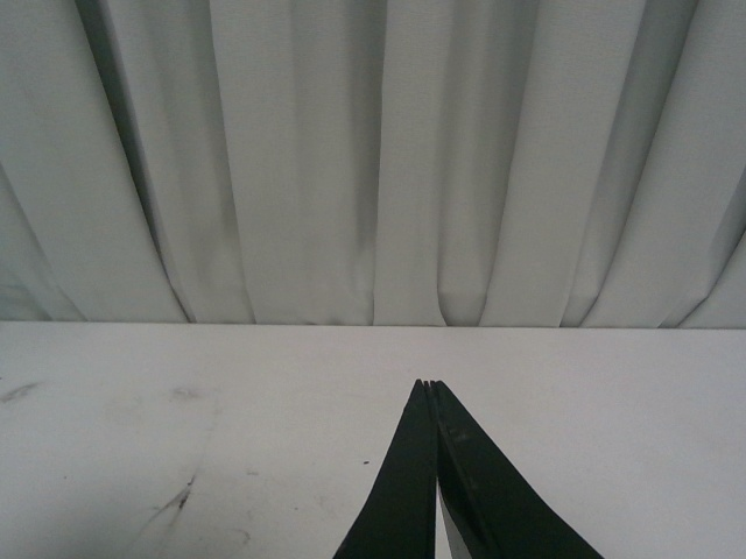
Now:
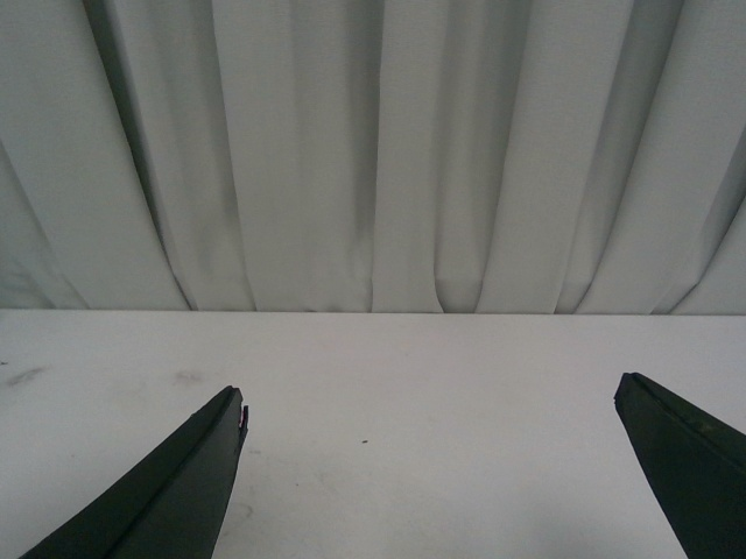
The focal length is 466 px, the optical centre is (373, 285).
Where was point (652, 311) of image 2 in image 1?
[660, 325]
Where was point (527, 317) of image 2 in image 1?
[532, 330]
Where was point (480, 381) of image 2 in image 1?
[485, 398]
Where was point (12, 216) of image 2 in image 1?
[7, 227]
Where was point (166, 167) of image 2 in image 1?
[163, 178]
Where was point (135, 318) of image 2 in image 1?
[133, 331]
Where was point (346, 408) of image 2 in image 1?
[347, 426]
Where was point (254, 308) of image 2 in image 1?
[254, 320]
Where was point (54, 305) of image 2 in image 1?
[50, 317]
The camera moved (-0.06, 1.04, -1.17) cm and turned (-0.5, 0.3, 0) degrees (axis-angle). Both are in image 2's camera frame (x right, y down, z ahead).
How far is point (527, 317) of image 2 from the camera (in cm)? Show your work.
In image 1: (532, 330)
Lens distortion: small
Without the rotation = (532, 330) rotated by (0.5, -0.3, 0) degrees = (529, 326)
Disparity in y = 326 - 317 = 9 px, too small to triangulate
Estimated depth: about 57.6 cm
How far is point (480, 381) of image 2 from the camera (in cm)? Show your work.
In image 1: (485, 398)
Lens distortion: small
Without the rotation = (485, 398) rotated by (0.5, -0.3, 0) degrees = (482, 394)
Disparity in y = 394 - 381 = 13 px
Pixels from centre = 394 - 285 = 109 px
Depth = (focal length * move down - pixels from centre * move ahead) / disparity = (466 * 1.04 - 109 * (-1.17)) / 13 = (484.64 - (-127.53)) / 13 = 612.17 / 13 = 47.1 cm
